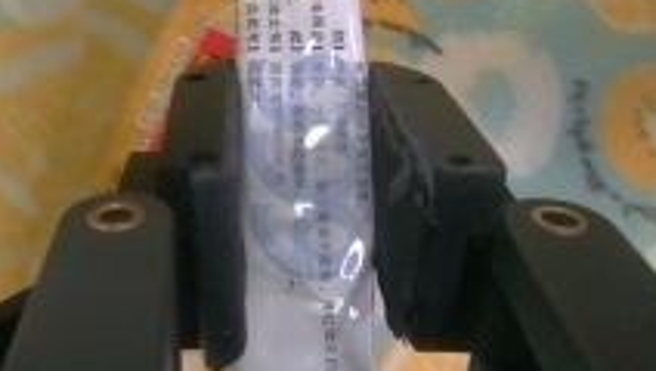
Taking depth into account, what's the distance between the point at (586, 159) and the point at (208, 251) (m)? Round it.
0.15
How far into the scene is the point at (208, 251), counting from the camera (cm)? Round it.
8
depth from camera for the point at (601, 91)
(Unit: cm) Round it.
21
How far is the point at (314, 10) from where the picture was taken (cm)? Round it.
10
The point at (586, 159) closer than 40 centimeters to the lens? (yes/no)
yes
